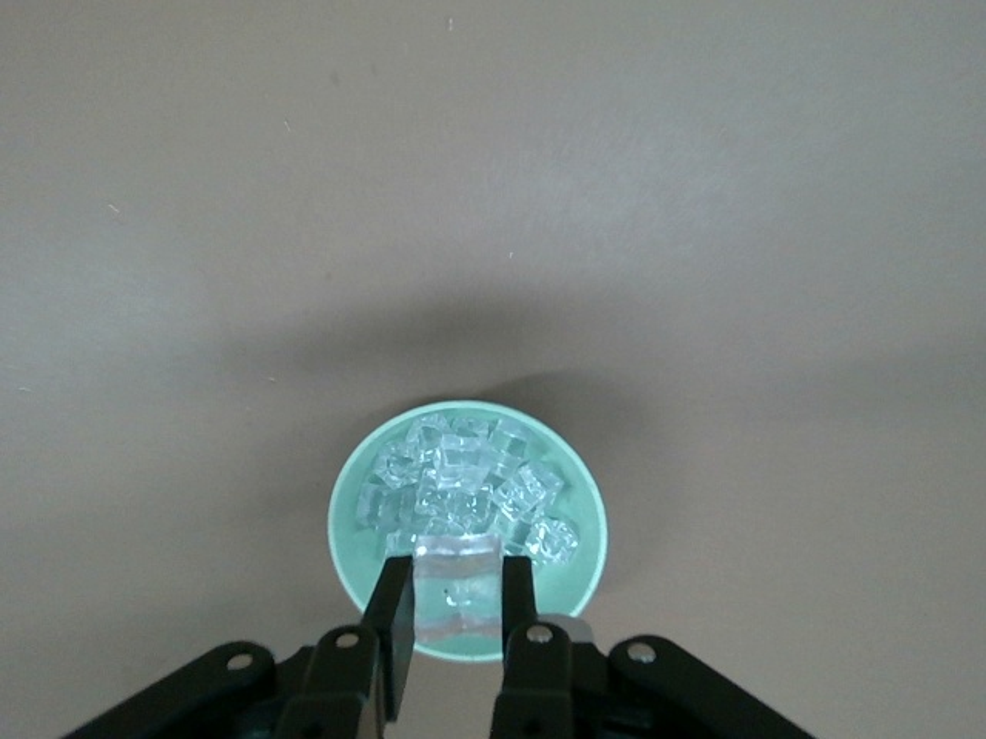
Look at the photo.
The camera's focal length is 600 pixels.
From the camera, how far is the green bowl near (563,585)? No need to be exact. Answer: approximately 31 centimetres
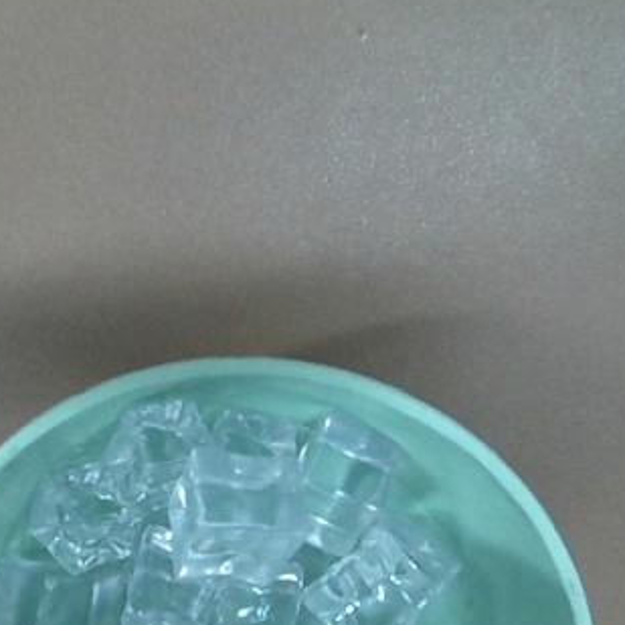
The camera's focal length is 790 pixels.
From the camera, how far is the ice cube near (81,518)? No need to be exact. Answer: approximately 17 centimetres
